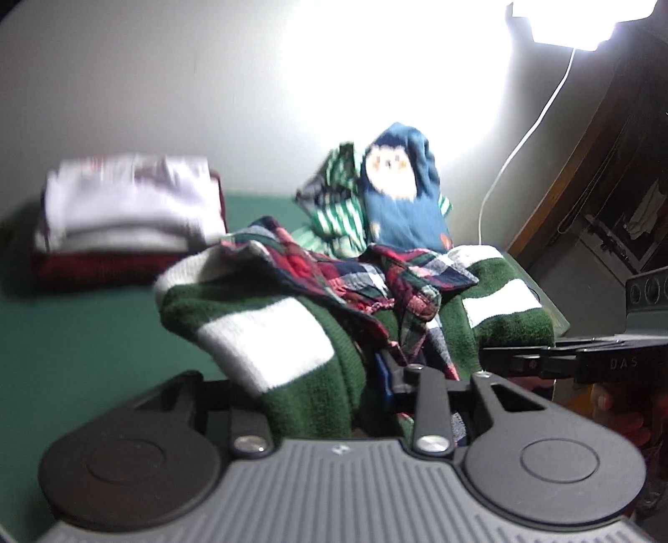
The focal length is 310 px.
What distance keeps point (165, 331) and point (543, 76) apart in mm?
1094

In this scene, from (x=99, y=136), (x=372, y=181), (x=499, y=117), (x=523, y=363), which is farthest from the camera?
(x=499, y=117)

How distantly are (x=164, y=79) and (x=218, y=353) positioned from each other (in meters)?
0.473

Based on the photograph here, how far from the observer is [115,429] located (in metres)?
0.053

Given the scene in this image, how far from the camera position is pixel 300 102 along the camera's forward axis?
1.586ft

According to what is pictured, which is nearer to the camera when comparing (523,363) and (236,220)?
(523,363)

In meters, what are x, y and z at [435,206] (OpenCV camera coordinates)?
(0.190, -0.150, 0.622)

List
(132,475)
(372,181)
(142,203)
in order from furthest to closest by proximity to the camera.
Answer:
(372,181), (142,203), (132,475)

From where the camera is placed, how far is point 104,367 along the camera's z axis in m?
0.228

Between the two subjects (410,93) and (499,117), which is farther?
(499,117)

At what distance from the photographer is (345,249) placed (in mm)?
479

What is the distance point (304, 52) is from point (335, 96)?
0.360 feet

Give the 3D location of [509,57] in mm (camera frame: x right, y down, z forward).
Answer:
(419, -561, 561)

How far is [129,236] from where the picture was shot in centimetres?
27.7

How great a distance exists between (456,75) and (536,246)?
1.191 meters

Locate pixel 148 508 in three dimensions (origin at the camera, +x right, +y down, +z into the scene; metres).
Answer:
(-0.035, 0.041, 0.035)

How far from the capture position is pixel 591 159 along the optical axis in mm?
1073

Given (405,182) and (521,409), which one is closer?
(521,409)

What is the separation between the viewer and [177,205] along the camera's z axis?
0.321m

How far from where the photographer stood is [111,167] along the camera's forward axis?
30.5 centimetres

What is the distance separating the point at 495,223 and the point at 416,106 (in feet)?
2.442

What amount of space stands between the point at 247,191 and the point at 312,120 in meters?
0.183

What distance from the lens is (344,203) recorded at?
1.813ft
